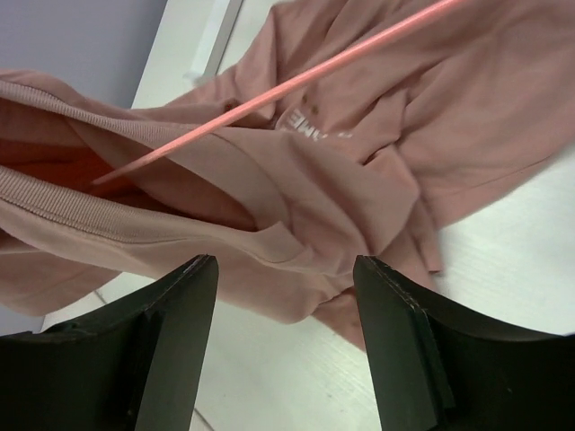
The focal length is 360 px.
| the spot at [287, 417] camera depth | 34 cm |
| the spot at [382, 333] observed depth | 11 cm |
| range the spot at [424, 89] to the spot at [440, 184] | 8 cm |
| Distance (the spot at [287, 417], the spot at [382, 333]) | 28 cm |
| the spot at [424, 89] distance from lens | 29 cm |
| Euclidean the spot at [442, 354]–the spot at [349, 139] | 26 cm |
